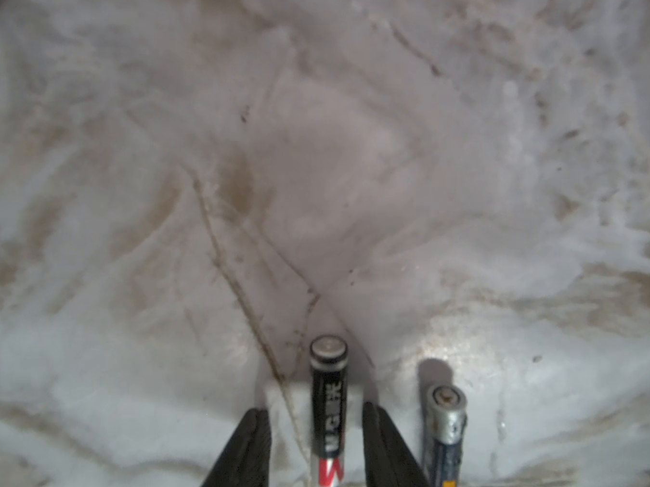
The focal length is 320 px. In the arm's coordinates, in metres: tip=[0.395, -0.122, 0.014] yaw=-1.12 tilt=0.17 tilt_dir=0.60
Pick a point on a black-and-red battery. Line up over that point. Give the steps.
Black-and-red battery: at (326, 404)
Where the gripper would land: (318, 424)
Gap right in the picture: about 0.002 m
Gap up in the picture: about 0.013 m
Picture right, in the arm's axes = (cos(yaw), sin(yaw)) = (cos(-1.12), sin(-1.12)) = (0.436, -0.900)
Picture up, in the arm's axes = (-sin(yaw), cos(yaw)) = (0.900, 0.436)
Move = gap right * picture right + gap up * picture up = 0.002 * (0.436, -0.900) + 0.013 * (0.900, 0.436) = (0.013, 0.004) m
New position = tip + move = (0.395, -0.122) + (0.013, 0.004) = (0.408, -0.118) m
Length of the move = sqrt(0.013^2 + 0.004^2) = 0.014 m
Lined up before the move (within 0.02 m)? 0.014 < 0.02, so yes
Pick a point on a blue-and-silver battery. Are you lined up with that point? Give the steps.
Blue-and-silver battery: at (445, 436)
Where the gripper would land: (318, 424)
Gap right in the picture: about 0.035 m
Gap up in the picture: about 0.003 m
Picture right, in the arm's axes = (cos(yaw), sin(yaw)) = (cos(-1.12), sin(-1.12)) = (0.436, -0.900)
Picture up, in the arm's axes = (-sin(yaw), cos(yaw)) = (0.900, 0.436)
Move = gap right * picture right + gap up * picture up = 0.035 * (0.436, -0.900) + 0.003 * (0.900, 0.436) = (0.018, -0.030) m
New position = tip + move = (0.395, -0.122) + (0.018, -0.030) = (0.413, -0.152) m
Length of the move = sqrt(0.018^2 + (-0.030)^2) = 0.035 m
Lined up (within 0.02 m)? 0.035 >= 0.02, so no
